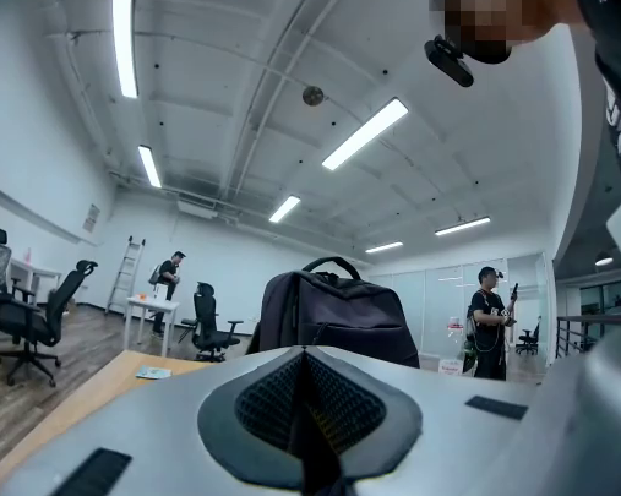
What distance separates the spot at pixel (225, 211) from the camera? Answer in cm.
424
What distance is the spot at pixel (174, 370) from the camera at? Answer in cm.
50
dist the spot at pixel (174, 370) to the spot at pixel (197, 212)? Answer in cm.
435
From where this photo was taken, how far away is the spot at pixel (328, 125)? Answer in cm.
262
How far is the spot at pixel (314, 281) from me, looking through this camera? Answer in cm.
34
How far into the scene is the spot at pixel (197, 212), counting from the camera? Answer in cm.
401
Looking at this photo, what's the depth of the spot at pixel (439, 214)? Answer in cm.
445
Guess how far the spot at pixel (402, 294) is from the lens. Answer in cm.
533
